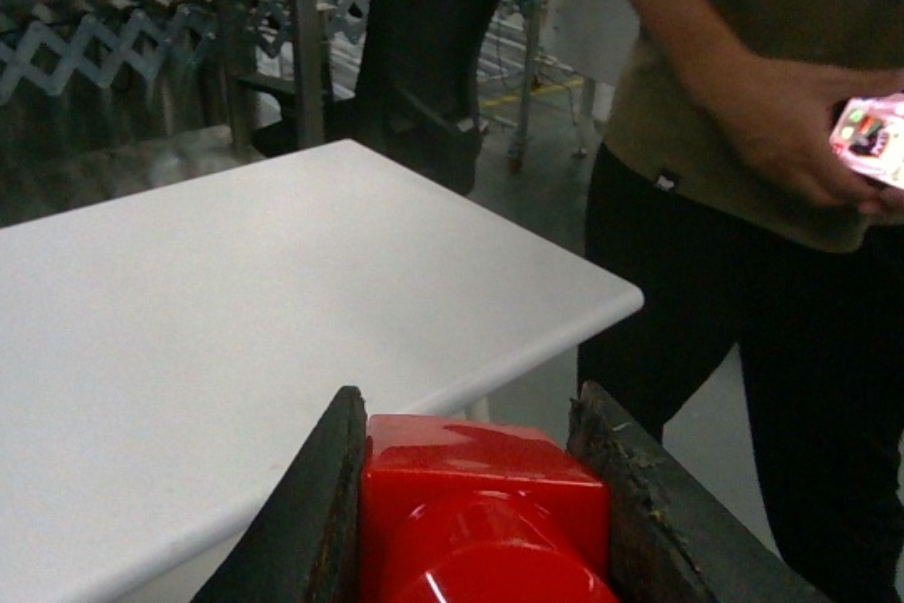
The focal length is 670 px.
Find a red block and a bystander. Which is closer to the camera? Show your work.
Red block: at (482, 523), depth ≈ 7.4 cm
Bystander: at (729, 72), depth ≈ 52.3 cm
Comparison: 7.4 < 52.3
Answer: red block
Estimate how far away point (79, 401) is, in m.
0.507
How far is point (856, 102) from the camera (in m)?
0.493
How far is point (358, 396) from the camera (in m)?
0.094
